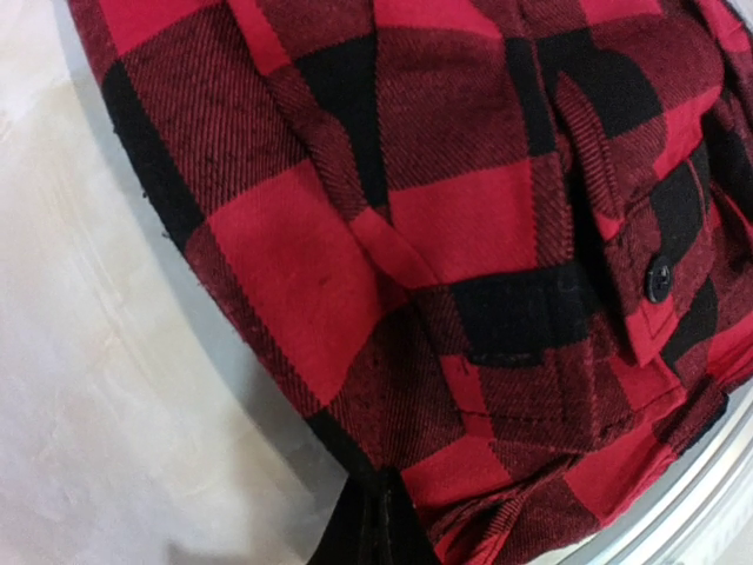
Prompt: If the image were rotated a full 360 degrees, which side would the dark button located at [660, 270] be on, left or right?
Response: right

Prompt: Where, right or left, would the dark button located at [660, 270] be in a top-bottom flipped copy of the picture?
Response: right

